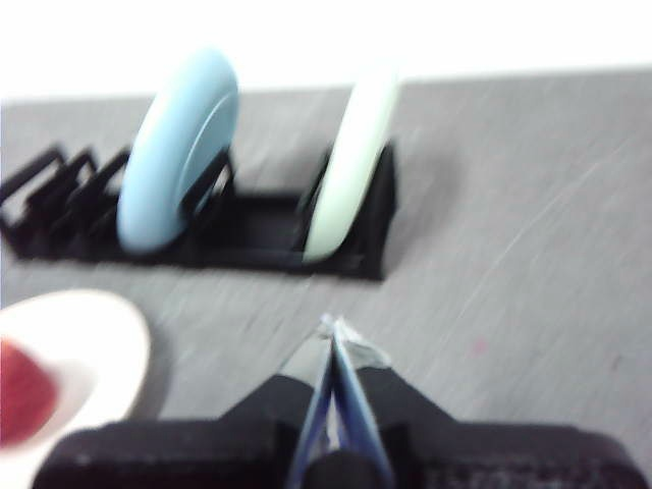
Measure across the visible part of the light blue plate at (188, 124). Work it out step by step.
Actual size ≈ 18.9 cm
Edges: (124, 248), (225, 58)
Size in pixels = √((225 - 124)² + (248 - 58)²) = 215 px
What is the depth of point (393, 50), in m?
0.74
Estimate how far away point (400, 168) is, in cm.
54.9
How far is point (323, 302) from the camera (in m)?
0.40
